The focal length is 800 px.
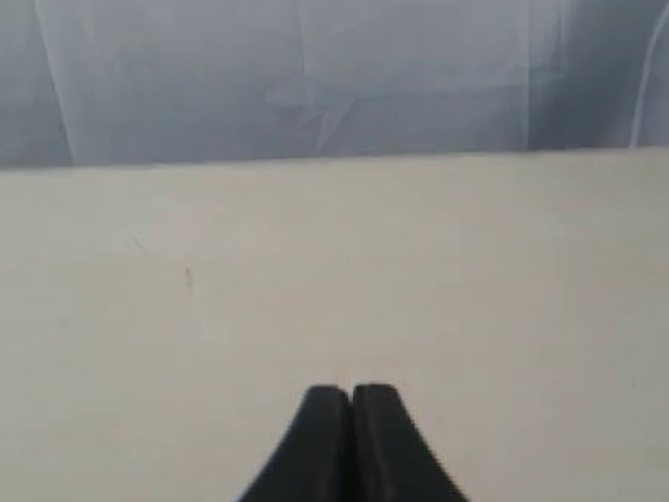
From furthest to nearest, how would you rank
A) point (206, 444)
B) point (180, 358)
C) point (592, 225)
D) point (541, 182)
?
point (541, 182), point (592, 225), point (180, 358), point (206, 444)

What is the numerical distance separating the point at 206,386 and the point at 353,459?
36.3 cm

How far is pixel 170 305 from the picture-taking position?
518 millimetres

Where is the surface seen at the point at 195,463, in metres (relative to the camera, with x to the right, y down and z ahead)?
(-0.068, 0.104, 0.396)

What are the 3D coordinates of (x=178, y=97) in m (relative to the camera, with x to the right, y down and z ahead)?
(-0.152, -0.150, 0.783)

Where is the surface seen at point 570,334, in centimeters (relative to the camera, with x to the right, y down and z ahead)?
(14.1, 5.0, 47.5)

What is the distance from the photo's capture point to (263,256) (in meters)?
0.567

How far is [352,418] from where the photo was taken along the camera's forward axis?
0.104 meters

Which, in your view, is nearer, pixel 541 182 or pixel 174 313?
pixel 174 313

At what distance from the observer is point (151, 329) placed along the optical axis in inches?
19.52

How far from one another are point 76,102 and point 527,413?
0.565 metres

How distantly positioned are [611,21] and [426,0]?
6.76 inches

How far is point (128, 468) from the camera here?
0.396 metres

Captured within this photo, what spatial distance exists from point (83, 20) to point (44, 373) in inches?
16.32

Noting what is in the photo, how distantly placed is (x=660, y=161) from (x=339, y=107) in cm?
29.9

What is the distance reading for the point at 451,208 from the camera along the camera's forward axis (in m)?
0.623

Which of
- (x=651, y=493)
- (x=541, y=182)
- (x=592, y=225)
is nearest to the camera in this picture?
(x=651, y=493)

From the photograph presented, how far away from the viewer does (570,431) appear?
406mm

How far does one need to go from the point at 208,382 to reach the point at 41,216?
0.263 metres

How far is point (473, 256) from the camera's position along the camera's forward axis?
55.7 cm

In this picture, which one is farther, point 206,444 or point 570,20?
point 570,20

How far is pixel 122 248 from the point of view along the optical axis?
1.921 feet
